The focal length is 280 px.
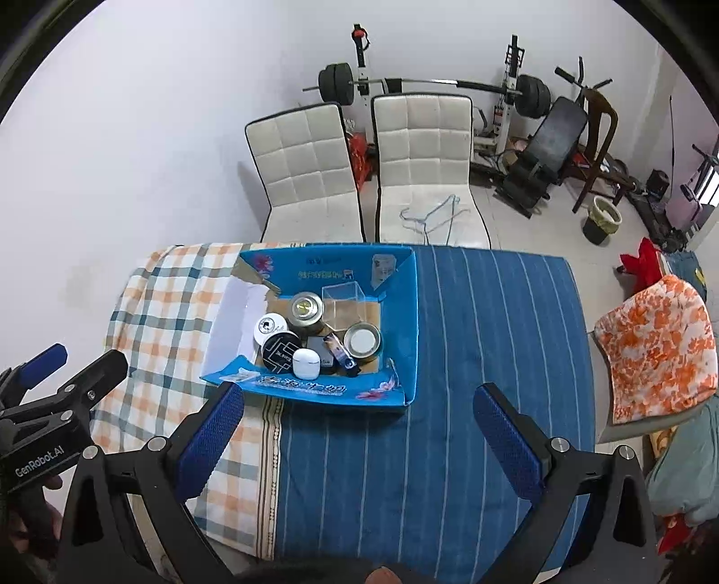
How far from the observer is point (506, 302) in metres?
0.50

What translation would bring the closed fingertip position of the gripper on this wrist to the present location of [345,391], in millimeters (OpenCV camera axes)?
(-22, 94, 270)

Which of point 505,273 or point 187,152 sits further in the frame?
point 187,152

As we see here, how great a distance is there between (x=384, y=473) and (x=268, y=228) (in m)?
1.05

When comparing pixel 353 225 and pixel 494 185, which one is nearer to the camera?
pixel 353 225

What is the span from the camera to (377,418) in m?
0.44

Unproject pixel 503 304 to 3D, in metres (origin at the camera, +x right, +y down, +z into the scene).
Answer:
(0.287, 0.001, 0.502)

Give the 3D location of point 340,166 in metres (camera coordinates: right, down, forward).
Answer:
(-0.080, -0.571, 1.051)

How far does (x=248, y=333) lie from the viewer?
20.08 inches

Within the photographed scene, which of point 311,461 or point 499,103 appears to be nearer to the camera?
point 311,461

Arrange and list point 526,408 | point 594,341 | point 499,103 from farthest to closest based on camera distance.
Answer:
point 499,103, point 594,341, point 526,408

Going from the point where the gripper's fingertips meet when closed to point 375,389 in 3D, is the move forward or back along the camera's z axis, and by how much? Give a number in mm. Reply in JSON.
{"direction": "forward", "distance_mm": 281}

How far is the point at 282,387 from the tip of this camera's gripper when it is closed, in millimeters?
296

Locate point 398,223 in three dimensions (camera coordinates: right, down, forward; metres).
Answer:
(0.148, -0.305, 1.013)

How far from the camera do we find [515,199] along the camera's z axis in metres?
1.50

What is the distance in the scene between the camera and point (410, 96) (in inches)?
31.41

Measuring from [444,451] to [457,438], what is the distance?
0.101ft

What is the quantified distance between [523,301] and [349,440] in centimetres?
42.8

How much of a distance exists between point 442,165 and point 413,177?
0.14 meters

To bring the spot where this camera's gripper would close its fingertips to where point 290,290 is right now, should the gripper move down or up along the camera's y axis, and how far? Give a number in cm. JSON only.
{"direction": "up", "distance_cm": 6.3}

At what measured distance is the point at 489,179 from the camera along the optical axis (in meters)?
1.70

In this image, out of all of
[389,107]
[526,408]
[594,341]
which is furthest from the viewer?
[389,107]

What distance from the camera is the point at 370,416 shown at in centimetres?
43.9

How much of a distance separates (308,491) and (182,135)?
1.12m

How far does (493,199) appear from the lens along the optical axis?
1610 mm

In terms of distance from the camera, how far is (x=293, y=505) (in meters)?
0.37

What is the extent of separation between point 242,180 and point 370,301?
3.458ft
